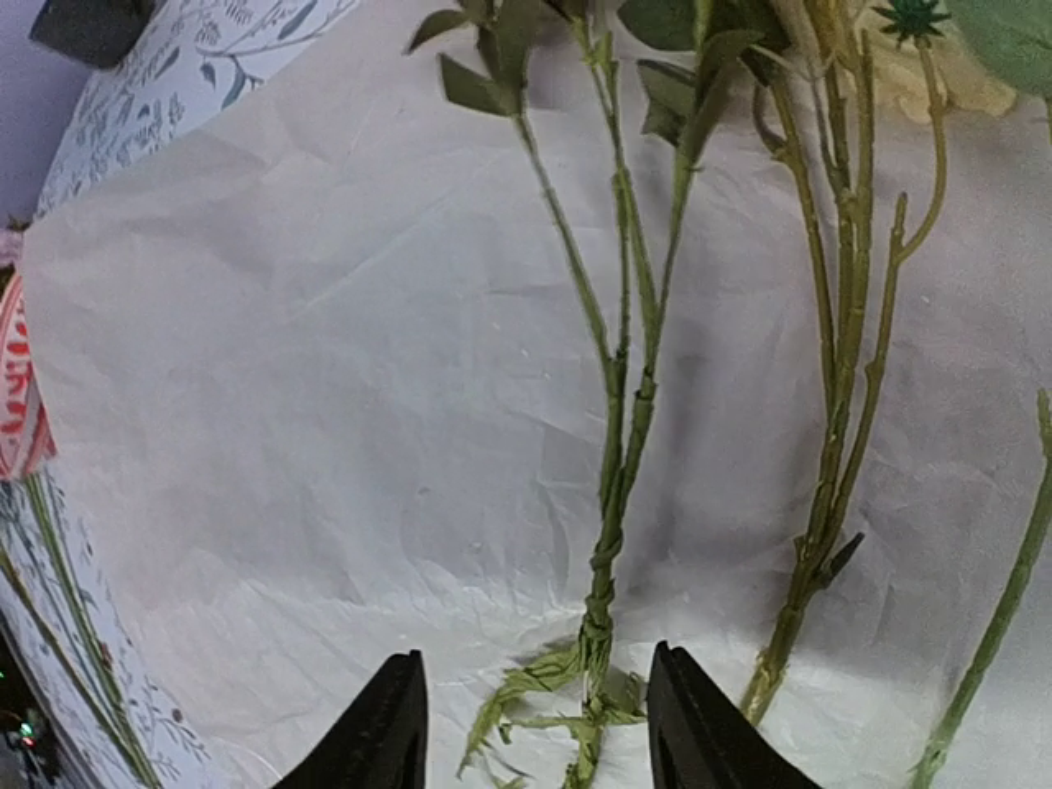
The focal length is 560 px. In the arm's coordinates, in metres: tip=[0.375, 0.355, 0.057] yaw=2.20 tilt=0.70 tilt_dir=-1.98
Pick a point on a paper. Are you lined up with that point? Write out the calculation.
Paper: pixel (322, 390)
Where the gripper would land if lowered vertically: (600, 624)
Error right in the image ≈ -0.090 m
Error up in the image ≈ 0.067 m
Image right, in the arm's axes = (cos(yaw), sin(yaw)) = (cos(2.20), sin(2.20)) = (-0.589, 0.808)
Image up, in the arm's axes = (-sin(yaw), cos(yaw)) = (-0.808, -0.589)
Move = error right × image right + error up × image up = -0.090 × (-0.589, 0.808) + 0.067 × (-0.808, -0.589) = (-0.001, -0.112) m
Target = tip + move = (0.375, 0.355) + (-0.001, -0.112) = (0.374, 0.243) m
Length of the move = √((-0.001)² + (-0.112)²) = 0.112 m
Lined up (within 0.02 m)? 0.112 ≥ 0.02, so no
